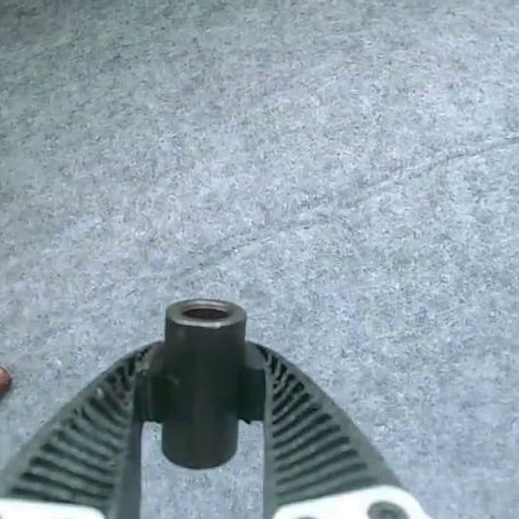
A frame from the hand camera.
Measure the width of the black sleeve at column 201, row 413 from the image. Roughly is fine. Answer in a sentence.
The true width of the black sleeve at column 201, row 413 is 2 cm.

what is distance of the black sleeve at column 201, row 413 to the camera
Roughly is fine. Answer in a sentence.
The depth of the black sleeve at column 201, row 413 is 11 cm.

